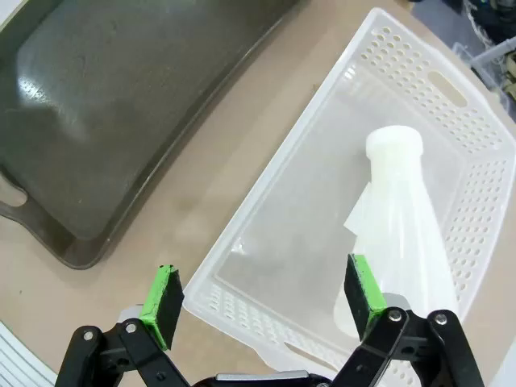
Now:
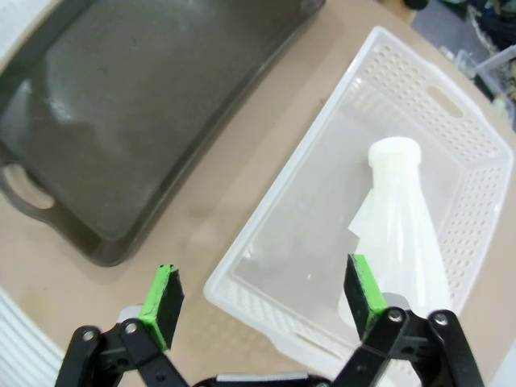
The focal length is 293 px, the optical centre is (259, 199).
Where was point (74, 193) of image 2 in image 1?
[48, 188]
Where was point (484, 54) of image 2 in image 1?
[480, 47]
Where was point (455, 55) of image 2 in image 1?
[451, 47]
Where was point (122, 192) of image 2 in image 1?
[96, 187]
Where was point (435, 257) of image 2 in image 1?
[440, 257]
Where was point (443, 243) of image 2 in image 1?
[446, 241]
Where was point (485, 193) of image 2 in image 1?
[490, 187]
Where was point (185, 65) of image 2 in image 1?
[167, 49]
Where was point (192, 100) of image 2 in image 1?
[173, 86]
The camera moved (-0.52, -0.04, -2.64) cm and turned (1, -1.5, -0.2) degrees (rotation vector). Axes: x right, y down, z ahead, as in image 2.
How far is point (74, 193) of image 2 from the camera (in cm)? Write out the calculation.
Match in image 1: (48, 188)
Lens distortion: too large to triangulate
Depth ~ 25.7 cm
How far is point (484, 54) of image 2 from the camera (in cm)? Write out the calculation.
Match in image 1: (480, 47)
Lens distortion: too large to triangulate
Depth ~ 133.6 cm
